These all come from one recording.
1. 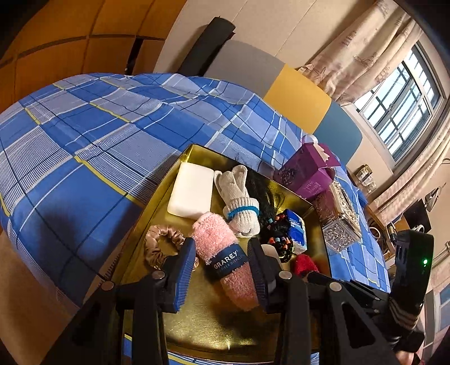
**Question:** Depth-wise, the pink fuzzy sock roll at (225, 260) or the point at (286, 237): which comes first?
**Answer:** The pink fuzzy sock roll at (225, 260).

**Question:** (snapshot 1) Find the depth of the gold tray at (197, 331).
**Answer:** 14.3 centimetres.

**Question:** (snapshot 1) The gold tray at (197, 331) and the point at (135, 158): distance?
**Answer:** 27.2 centimetres.

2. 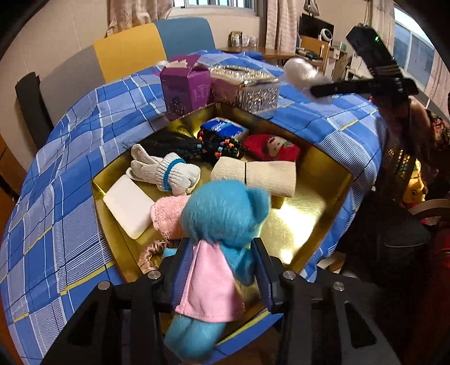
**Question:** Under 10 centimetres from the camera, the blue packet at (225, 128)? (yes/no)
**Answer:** No.

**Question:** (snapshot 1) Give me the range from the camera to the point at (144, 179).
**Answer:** 24.8 centimetres.

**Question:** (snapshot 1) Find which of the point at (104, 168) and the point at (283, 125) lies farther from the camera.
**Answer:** The point at (283, 125).

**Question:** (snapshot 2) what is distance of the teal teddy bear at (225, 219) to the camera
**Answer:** 11.6 centimetres.

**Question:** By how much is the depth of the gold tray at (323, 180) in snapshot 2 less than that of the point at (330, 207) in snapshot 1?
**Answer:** 7.0 centimetres.

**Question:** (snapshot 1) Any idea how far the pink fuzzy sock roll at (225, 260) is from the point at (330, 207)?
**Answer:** 24.2 centimetres.

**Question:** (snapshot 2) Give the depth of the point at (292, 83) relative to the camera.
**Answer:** 19.5 centimetres.

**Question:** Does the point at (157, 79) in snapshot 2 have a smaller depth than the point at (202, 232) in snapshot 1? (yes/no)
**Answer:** No.

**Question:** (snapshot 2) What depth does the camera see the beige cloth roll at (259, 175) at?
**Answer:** 20.5 centimetres.

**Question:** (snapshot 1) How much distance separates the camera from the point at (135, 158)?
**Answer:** 26.7 centimetres.

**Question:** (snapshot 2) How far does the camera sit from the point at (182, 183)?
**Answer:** 20.4 centimetres.

